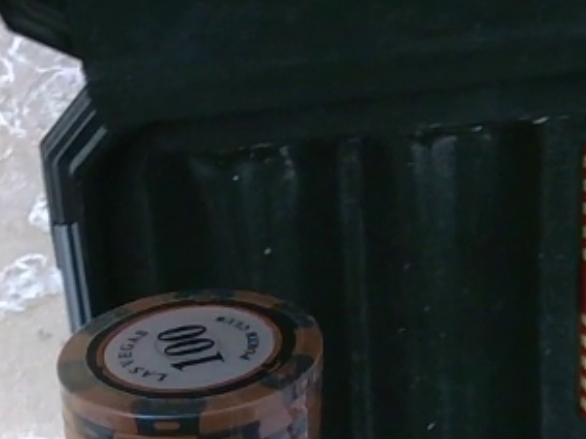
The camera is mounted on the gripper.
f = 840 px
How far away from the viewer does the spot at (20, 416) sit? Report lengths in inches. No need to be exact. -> Maybe 9 inches.
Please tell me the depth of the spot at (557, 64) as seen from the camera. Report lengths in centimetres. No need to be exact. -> About 16 centimetres.
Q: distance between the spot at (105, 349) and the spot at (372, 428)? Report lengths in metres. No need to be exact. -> The distance is about 0.10 metres.
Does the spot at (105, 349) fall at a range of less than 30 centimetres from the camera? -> yep
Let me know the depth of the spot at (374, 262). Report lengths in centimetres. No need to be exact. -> Maybe 20 centimetres.
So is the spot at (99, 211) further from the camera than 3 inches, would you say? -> yep
